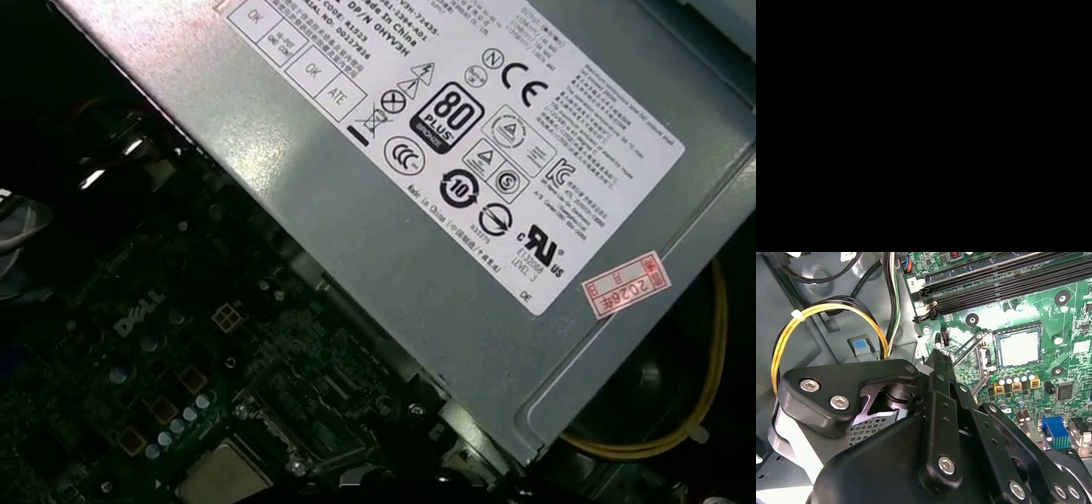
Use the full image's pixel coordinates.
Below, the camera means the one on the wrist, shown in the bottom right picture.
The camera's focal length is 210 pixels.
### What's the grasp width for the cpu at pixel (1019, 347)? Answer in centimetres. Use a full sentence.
The cpu at pixel (1019, 347) measures 4.0 centimetres across.

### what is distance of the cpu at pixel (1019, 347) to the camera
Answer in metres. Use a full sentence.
The cpu at pixel (1019, 347) is at a depth of 0.196 metres.

